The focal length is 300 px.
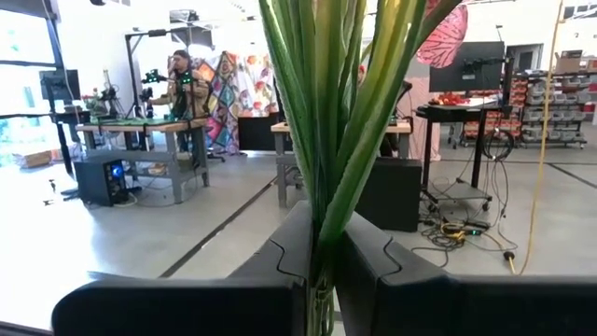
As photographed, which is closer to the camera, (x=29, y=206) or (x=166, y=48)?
(x=29, y=206)

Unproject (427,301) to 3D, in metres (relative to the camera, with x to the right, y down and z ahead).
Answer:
(0.019, 0.020, 0.044)

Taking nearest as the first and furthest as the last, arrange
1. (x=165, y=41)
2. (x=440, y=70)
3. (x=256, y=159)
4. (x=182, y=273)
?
(x=182, y=273) < (x=440, y=70) < (x=165, y=41) < (x=256, y=159)

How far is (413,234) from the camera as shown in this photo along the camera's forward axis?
246.3 cm

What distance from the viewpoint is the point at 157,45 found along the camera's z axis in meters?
4.027

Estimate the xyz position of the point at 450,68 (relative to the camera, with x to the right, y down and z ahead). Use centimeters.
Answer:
(134.2, -84.0, 262.9)

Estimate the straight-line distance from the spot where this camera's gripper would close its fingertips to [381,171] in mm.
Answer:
2394

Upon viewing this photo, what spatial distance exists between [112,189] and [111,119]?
2.775 ft

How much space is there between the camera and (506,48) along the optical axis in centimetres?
261.2

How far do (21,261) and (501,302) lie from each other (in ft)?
10.026

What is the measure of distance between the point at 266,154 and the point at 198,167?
1671mm

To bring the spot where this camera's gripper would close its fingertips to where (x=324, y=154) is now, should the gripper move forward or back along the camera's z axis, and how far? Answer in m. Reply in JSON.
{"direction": "back", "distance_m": 0.024}

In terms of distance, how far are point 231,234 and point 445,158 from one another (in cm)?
329.7

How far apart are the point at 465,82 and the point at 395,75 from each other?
120.17 inches

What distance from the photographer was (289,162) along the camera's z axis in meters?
2.943

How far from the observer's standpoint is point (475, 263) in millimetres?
2055

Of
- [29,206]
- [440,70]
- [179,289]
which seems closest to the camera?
[179,289]

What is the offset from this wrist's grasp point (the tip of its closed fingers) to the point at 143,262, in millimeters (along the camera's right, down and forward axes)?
(-1106, 680, 2033)

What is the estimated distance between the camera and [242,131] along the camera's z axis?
16.586ft

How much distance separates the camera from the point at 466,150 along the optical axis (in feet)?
15.333

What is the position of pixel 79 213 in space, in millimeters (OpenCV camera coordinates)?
(-2192, 491, 3023)

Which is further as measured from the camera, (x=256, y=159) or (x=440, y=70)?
(x=256, y=159)

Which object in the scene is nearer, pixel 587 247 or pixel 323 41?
pixel 323 41

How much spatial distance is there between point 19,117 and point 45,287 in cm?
348.0

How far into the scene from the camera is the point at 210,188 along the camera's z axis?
3.647m

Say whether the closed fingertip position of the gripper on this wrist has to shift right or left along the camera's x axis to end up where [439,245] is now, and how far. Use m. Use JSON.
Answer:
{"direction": "right", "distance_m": 1.086}

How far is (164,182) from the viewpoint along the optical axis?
3666 mm
